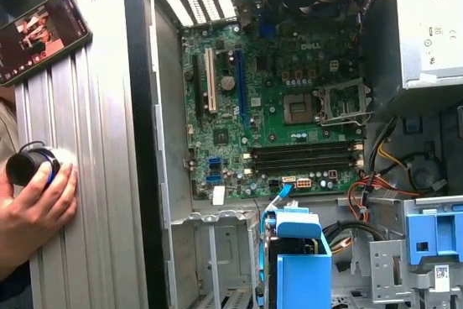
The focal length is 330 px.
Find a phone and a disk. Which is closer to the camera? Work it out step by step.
Phone: pixel (42, 34), depth ≈ 49.0 cm
Disk: pixel (454, 233), depth ≈ 30.2 cm
Compare the depths: 30.2 < 49.0
Closer: disk
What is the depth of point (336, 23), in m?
0.44
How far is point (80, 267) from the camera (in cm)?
50.4
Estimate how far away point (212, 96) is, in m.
0.45
